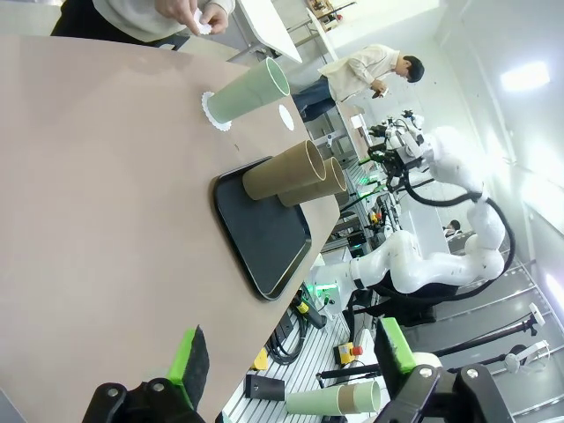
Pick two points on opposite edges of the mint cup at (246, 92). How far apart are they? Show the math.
True span ~ 7.4 cm
Edge pixels: (238, 76), (255, 109)
Apparent span = sqrt((255 - 238)**2 + (109 - 76)**2) = 37 px
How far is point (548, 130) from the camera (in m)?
2.270
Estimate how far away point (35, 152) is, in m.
0.281
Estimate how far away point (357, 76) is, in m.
2.460
